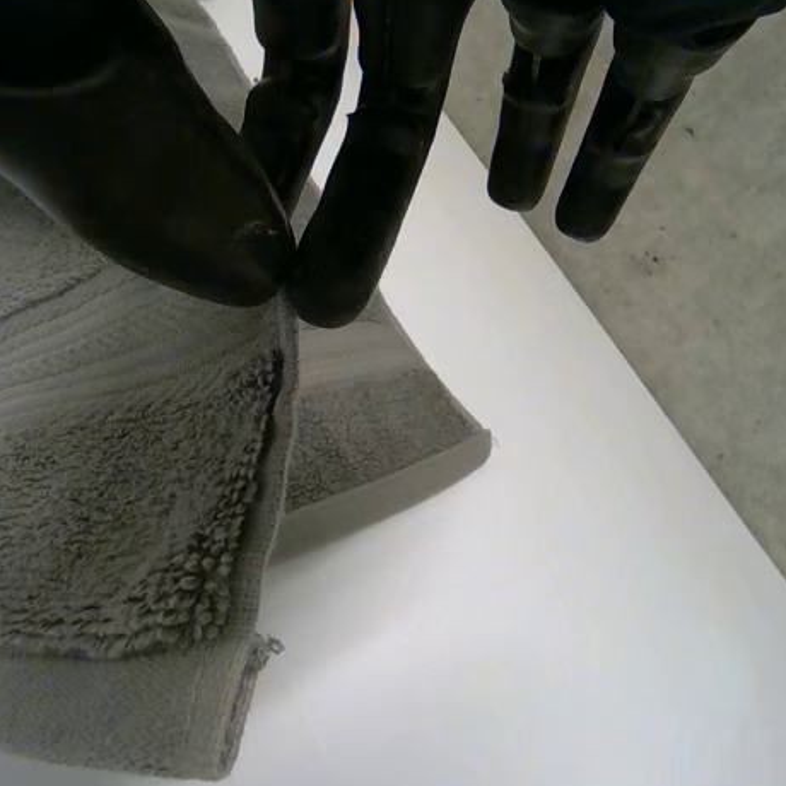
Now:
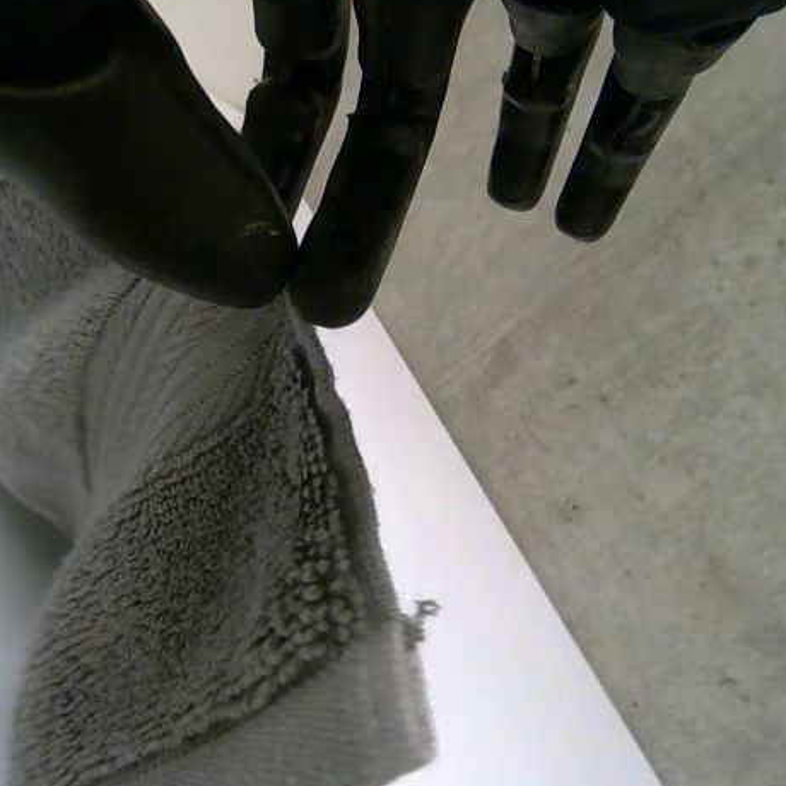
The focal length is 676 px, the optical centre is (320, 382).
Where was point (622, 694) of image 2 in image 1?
[708, 447]
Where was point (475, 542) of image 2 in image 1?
[547, 302]
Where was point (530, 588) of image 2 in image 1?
[607, 349]
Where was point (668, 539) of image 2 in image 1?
[766, 277]
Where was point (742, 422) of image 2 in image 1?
out of view
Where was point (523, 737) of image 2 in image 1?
[611, 481]
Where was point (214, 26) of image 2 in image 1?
out of view
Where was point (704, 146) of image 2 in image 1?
out of view
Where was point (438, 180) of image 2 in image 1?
out of view
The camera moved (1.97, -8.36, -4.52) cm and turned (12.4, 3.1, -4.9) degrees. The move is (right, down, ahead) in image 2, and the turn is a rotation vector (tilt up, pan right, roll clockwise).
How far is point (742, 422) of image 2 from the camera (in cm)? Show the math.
Match in image 1: out of view, so can't triangulate
Estimated depth ≈ 62.6 cm
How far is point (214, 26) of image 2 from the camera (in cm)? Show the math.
Match in image 1: out of view, so can't triangulate
Estimated depth ≈ 94.1 cm
